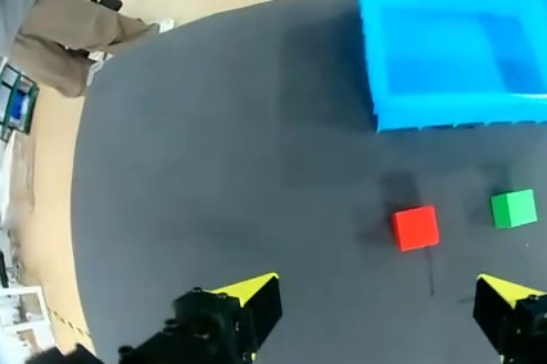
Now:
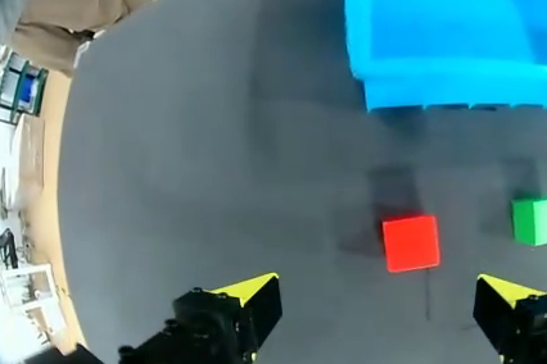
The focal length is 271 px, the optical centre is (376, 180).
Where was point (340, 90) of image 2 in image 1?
[351, 114]
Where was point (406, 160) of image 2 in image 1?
[408, 169]
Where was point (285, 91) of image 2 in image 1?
[311, 117]
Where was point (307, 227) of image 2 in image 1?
[334, 223]
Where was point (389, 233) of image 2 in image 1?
[400, 221]
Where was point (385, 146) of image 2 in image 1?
[392, 159]
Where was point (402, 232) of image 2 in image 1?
[409, 219]
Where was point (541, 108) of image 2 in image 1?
[510, 124]
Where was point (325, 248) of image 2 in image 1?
[349, 238]
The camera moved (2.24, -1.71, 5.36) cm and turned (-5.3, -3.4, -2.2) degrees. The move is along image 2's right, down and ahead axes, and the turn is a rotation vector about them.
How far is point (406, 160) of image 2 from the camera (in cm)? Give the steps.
In image 1: (408, 169)
Lens distortion: small
Without the rotation = (408, 169) rotated by (5.3, 3.4, 2.2) degrees = (426, 145)
Disparity in x = 426 − 406 = 20 px
Pixels from centre = 426 − 376 = 50 px
Depth = (focal length × move right − pixels from centre × move ahead) ÷ disparity = (271 × 2.24 − 50 × 5.36) ÷ 20 = (607.04 − 268) ÷ 20 = 339.04 ÷ 20 = 17.0 cm
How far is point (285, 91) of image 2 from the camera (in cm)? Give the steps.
In image 1: (311, 117)
Lens distortion: too large to triangulate
Depth by eye ≈ 17.9 cm
